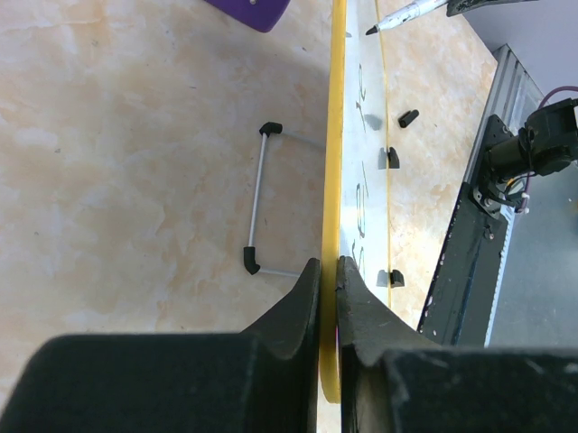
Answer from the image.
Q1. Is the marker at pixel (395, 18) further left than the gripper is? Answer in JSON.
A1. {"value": false}

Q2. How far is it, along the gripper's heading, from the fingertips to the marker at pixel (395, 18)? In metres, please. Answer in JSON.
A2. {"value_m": 0.166}

